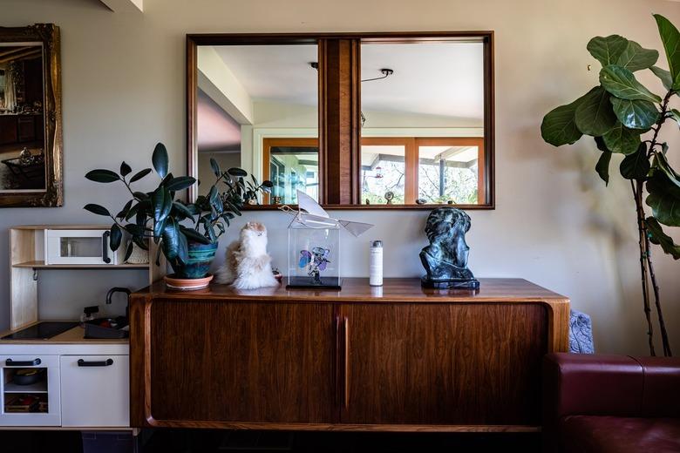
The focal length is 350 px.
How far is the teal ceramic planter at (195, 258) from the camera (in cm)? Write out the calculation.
Edge pixels: (171, 262), (212, 262)
Real span ≈ 20.5 cm
Span in the image = 212 - 171 = 41 px
Depth = focal length · real span / span in the image = 350 · 20.5 / 41 = 175.0 cm
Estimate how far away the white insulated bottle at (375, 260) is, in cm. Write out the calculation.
Edge pixels: (376, 240), (376, 286)
Real span ≈ 23.9 cm
Span in the image = 286 - 240 = 46 px
Depth = focal length · real span / span in the image = 350 · 23.9 / 46 = 181.8 cm
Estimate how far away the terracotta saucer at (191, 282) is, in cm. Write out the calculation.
Edge pixels: (163, 280), (212, 279)
Real span ≈ 23.5 cm
Span in the image = √((212 - 163)² + (280 - 279)²) = 49 px
Depth = focal length · real span / span in the image = 350 · 23.5 / 49 = 167.9 cm
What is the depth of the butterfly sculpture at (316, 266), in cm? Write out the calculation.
Edge pixels: (316, 246), (316, 281)
Real span ≈ 18.4 cm
Span in the image = 281 - 246 = 35 px
Depth = focal length · real span / span in the image = 350 · 18.4 / 35 = 184.0 cm
